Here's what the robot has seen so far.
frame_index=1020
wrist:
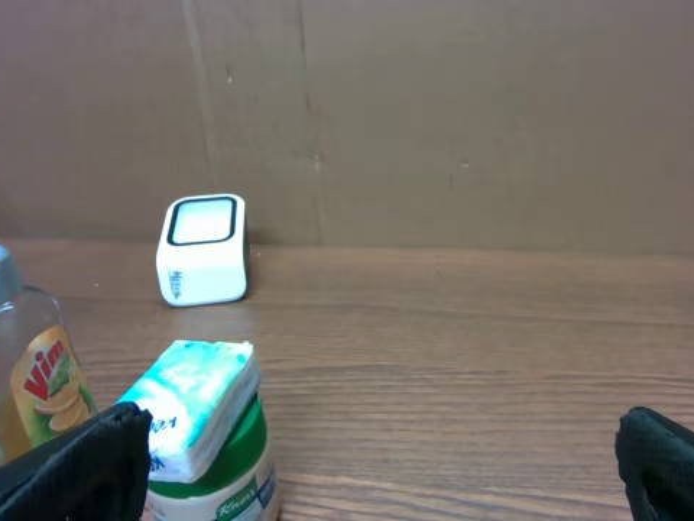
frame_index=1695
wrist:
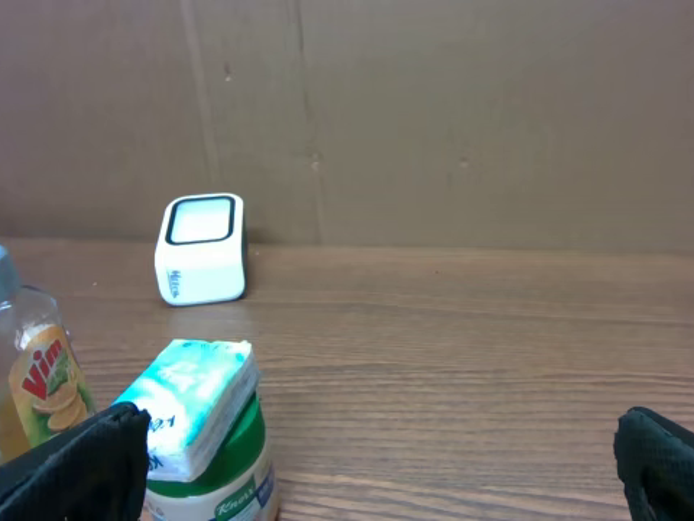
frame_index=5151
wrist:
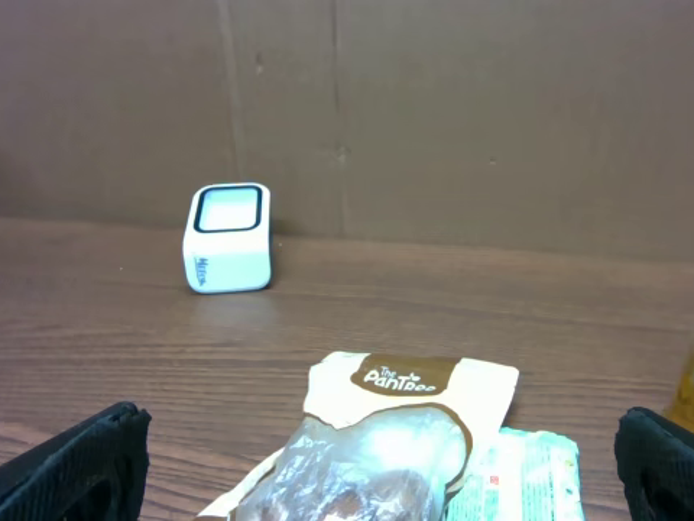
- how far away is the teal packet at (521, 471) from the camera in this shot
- 27.4 cm.
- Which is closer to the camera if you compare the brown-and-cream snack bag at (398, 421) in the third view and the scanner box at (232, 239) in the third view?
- The brown-and-cream snack bag.
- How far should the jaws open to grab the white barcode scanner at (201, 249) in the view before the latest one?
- 9.3 cm.
